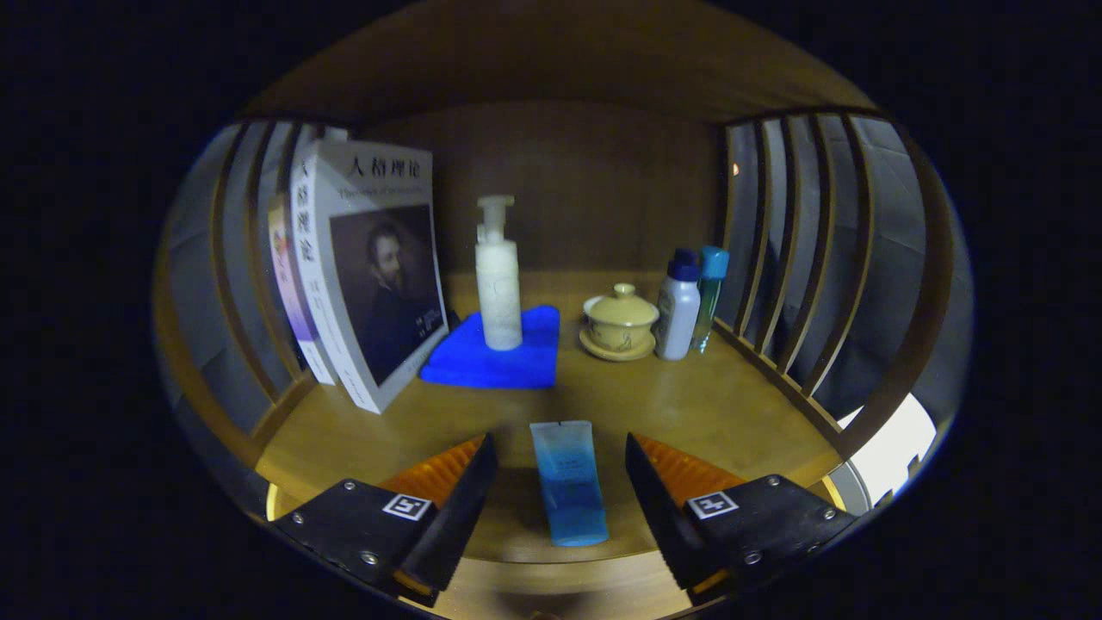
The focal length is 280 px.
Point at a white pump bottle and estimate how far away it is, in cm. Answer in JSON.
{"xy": [498, 278], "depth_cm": 26.7}
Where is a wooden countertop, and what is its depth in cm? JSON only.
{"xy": [689, 405], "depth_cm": 23.1}
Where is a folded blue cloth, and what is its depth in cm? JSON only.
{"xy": [503, 370], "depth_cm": 26.0}
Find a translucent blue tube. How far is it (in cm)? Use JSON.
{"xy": [566, 481], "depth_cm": 13.8}
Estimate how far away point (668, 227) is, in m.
0.36
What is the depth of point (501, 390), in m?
0.26
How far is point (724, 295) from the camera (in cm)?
36.8
